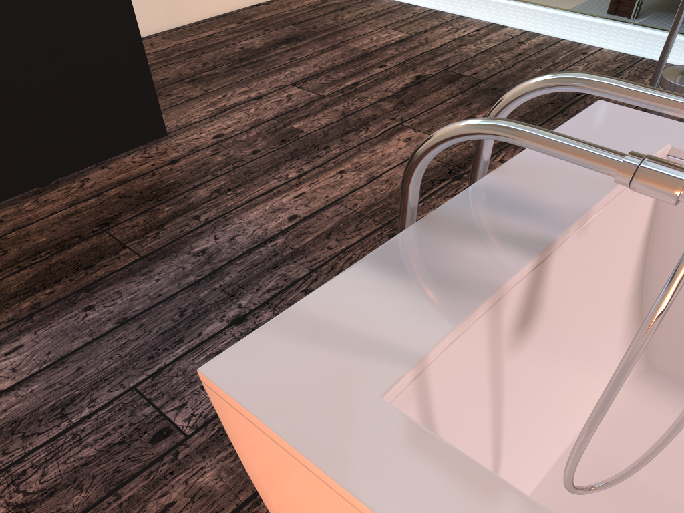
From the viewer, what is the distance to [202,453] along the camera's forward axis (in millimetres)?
1259

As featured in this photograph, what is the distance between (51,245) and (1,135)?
0.42 meters

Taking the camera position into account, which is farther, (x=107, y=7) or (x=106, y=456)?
(x=107, y=7)

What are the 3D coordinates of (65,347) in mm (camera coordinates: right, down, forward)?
(-695, 169, 1486)

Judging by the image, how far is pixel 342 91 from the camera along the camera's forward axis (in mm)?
2668

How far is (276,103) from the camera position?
258 cm

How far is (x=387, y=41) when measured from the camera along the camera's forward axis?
3.16 metres

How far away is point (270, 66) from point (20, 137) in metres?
1.33

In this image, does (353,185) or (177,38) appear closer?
(353,185)

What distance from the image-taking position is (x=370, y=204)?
6.40ft

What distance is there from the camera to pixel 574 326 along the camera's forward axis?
814 mm

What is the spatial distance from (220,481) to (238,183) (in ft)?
3.75

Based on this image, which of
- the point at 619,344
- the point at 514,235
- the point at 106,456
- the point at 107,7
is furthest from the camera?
the point at 107,7

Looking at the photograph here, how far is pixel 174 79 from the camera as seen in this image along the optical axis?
2806 millimetres

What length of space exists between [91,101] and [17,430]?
4.02ft

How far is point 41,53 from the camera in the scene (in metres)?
1.87

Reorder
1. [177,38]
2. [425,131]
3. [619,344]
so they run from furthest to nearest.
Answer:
[177,38] > [425,131] > [619,344]

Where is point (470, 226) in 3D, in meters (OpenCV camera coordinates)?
(0.15, -0.06, 0.69)

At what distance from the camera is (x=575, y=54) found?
117 inches

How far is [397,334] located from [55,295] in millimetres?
1366

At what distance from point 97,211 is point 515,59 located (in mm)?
2120

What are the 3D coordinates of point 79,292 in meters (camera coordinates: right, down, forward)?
(-0.73, 0.04, 1.64)

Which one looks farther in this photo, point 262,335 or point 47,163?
point 47,163
